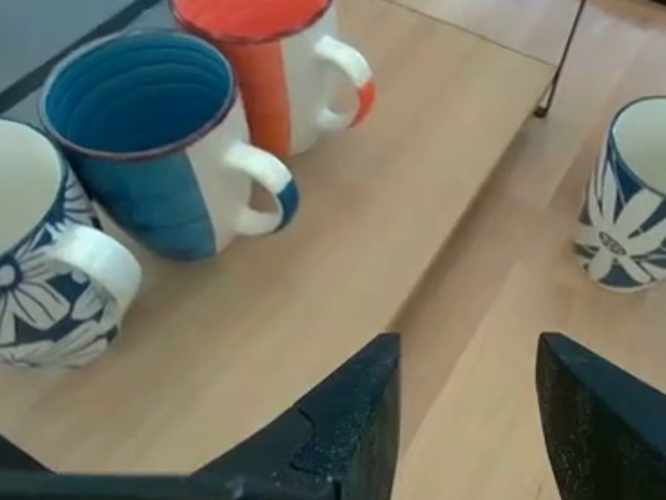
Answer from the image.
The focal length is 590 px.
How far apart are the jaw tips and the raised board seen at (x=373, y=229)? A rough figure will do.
The fingertips are 25cm from the raised board seen at (x=373, y=229).
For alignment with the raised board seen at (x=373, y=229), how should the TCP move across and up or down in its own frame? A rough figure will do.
The sideways and vertical offset from the gripper's axis to the raised board seen at (x=373, y=229) is 3cm left and 5cm down.
